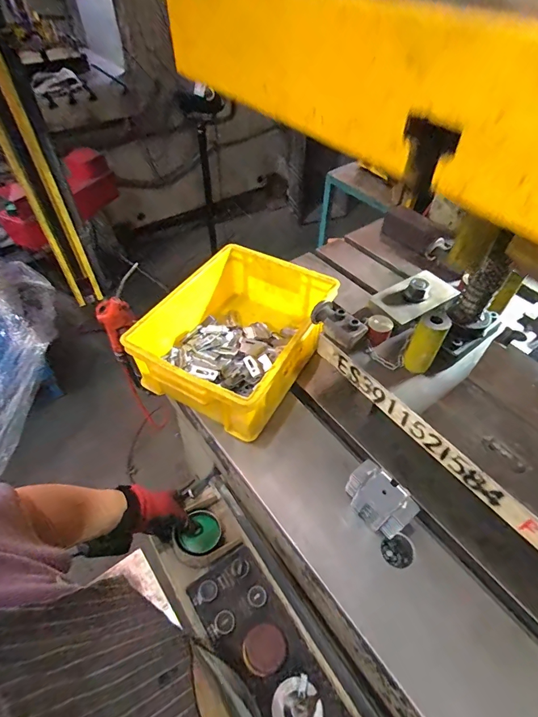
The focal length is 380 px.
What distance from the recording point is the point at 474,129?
22.0 centimetres

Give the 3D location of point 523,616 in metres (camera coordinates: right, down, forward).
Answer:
(0.327, 0.332, 0.488)

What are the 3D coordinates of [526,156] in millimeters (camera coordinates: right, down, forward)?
(140, -110, 207)

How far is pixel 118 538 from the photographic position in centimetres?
57.7

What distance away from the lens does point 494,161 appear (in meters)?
0.22

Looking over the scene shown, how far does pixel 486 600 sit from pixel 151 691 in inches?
17.64

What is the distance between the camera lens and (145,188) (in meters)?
2.52

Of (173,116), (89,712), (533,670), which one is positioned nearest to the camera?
(89,712)

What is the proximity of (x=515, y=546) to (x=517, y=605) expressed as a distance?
0.242 ft

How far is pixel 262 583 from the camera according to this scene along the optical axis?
2.004ft

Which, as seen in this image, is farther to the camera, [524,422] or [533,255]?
[524,422]

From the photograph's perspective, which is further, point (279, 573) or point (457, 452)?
point (279, 573)

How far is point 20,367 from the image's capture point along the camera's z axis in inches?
57.71

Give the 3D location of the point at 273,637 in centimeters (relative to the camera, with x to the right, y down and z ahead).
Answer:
(0.6, 40.6, 55.3)

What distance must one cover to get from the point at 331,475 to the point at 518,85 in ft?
1.75

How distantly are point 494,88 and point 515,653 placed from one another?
0.59 meters

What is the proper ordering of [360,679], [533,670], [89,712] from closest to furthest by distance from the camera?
[89,712] < [533,670] < [360,679]

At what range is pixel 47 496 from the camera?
1.459ft

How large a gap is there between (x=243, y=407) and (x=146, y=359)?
18.9 centimetres

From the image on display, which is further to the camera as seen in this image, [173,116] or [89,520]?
[173,116]

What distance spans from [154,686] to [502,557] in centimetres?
50.5

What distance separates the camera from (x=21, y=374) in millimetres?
1485

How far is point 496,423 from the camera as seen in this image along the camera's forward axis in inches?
20.74
